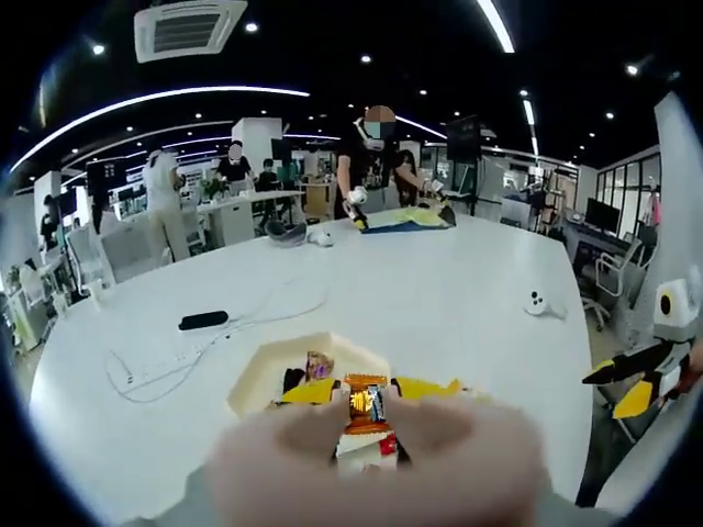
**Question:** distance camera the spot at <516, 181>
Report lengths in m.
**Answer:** That's 4.598m.

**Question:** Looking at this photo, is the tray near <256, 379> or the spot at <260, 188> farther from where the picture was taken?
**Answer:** The spot at <260, 188> is further.

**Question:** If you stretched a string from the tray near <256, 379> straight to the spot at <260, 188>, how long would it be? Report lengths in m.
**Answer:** They're about 4.054m apart.

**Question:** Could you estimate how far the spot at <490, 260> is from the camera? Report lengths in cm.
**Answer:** About 73.4cm from the camera.

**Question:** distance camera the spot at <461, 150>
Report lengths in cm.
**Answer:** Close to 155.6cm.

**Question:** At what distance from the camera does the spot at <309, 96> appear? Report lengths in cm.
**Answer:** Maybe 330.8cm.

